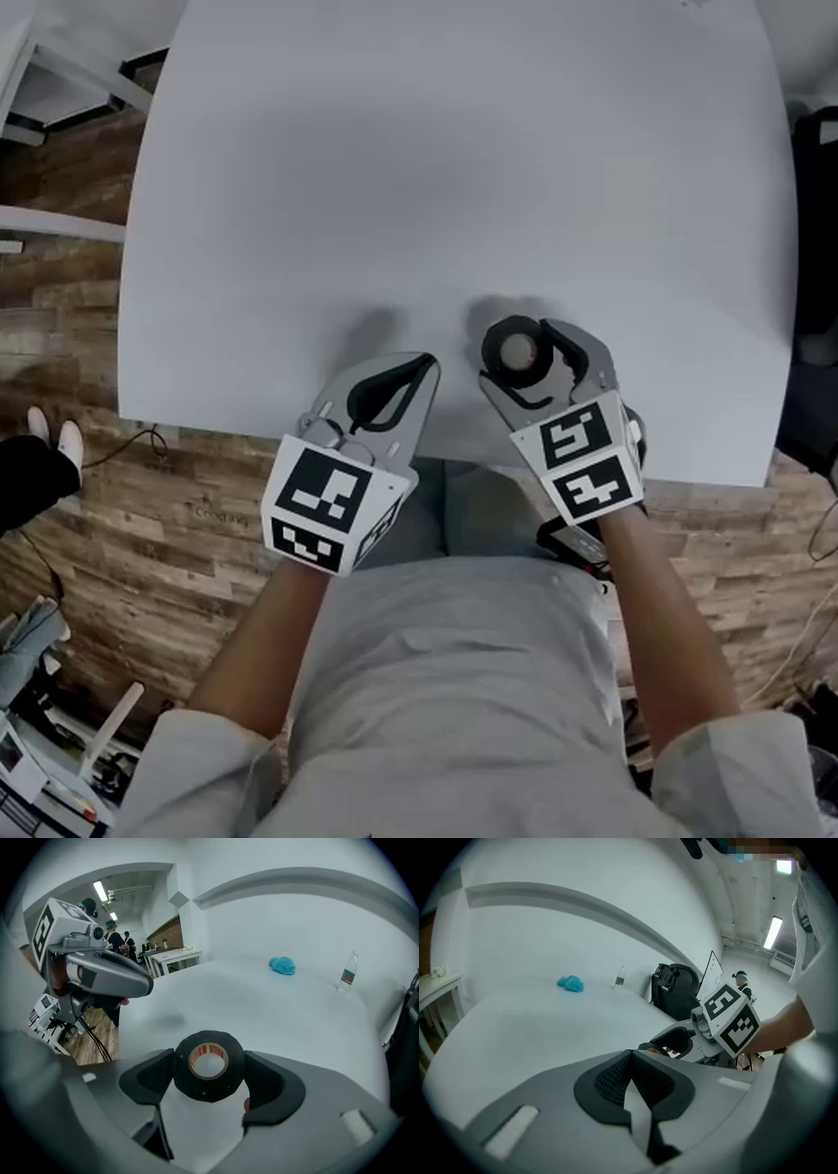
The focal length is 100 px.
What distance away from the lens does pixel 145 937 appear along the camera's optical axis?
4281 millimetres

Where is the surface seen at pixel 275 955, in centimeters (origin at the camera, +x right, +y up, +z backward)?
(56.6, 41.3, -72.5)

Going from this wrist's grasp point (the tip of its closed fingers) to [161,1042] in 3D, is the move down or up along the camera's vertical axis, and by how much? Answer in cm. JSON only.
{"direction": "down", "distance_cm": 2.9}

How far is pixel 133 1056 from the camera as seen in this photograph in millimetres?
159

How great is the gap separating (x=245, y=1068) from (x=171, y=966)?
10.708 feet

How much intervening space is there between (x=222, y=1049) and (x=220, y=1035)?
17 millimetres

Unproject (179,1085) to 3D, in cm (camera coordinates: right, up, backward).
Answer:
(-3.3, -8.7, -8.5)

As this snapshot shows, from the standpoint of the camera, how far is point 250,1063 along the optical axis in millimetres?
86

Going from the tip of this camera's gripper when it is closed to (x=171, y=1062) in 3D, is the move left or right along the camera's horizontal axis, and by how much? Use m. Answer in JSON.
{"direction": "left", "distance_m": 0.035}

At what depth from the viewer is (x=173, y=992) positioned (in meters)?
0.35

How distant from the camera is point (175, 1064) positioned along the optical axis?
0.09 meters

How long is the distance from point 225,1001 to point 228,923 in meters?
1.10

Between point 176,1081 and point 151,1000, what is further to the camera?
point 151,1000

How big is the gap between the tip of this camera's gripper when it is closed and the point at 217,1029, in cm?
10.6

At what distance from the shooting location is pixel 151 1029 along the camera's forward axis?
21.6cm

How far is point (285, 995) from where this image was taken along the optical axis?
0.954ft

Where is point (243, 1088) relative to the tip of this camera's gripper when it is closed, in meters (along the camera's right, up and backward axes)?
(0.055, -0.071, -0.008)

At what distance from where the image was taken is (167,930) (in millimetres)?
2204

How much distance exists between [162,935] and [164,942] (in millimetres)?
433

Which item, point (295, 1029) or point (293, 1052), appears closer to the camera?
point (293, 1052)

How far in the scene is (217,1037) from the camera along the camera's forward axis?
0.370 feet

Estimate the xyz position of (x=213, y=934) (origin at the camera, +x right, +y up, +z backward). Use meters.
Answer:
(0.047, 0.908, -1.151)

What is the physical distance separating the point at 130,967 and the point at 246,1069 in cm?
18.7

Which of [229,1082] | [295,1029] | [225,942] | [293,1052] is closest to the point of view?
[229,1082]

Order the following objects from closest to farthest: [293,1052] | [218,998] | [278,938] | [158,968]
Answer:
[293,1052], [218,998], [278,938], [158,968]

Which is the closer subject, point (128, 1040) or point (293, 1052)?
point (293, 1052)

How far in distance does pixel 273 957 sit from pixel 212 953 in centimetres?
86.6
